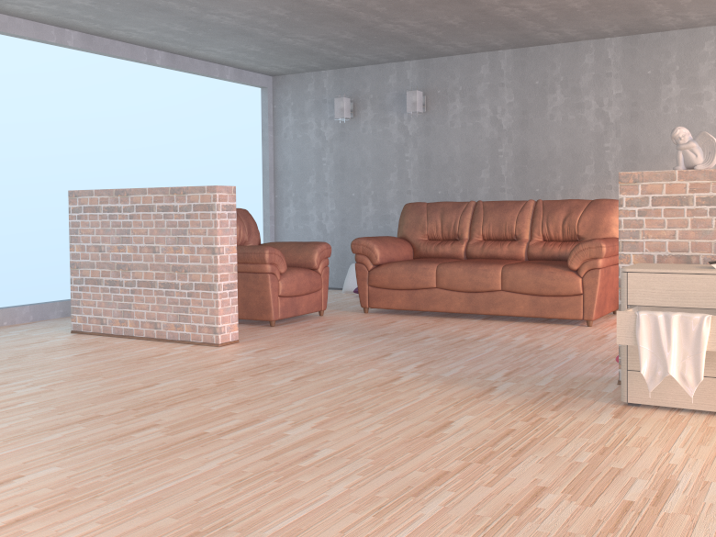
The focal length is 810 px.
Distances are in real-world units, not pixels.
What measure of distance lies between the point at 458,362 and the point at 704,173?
1.71 m

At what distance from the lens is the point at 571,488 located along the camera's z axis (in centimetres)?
257

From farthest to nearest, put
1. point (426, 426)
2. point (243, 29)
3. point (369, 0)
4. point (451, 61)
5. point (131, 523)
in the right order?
point (451, 61) > point (243, 29) > point (369, 0) > point (426, 426) > point (131, 523)

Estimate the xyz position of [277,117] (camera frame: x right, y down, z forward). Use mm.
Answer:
(-938, -1760, 9464)

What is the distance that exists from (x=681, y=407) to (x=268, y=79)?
697 cm

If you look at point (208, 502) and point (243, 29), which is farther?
point (243, 29)

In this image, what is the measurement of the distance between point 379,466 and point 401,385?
130 cm

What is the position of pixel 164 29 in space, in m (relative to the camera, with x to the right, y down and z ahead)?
(-1.67, -2.07, 7.00)

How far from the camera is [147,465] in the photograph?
286 cm

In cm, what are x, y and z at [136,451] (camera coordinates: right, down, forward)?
(-82, 67, 304)

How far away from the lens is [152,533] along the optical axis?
2.26 metres

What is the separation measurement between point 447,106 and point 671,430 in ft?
18.6

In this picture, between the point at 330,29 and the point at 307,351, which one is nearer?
the point at 307,351

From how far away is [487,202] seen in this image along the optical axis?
727 centimetres

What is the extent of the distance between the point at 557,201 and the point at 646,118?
1.30 metres

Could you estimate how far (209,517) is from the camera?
2376mm

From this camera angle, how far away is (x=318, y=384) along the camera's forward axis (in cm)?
417

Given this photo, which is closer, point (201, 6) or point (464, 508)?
point (464, 508)

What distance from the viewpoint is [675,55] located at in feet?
23.7

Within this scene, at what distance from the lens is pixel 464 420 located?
11.2ft

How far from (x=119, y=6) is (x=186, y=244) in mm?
2109

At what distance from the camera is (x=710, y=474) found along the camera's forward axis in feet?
8.83

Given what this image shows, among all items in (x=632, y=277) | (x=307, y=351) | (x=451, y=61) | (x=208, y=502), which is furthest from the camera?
(x=451, y=61)
